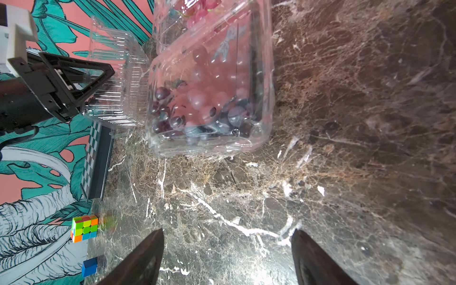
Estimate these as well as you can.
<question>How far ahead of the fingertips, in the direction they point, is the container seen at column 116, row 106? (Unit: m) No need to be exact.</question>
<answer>Approximately 0.21 metres.</answer>
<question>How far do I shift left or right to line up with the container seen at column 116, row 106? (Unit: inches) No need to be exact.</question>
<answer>8 inches left or so.</answer>
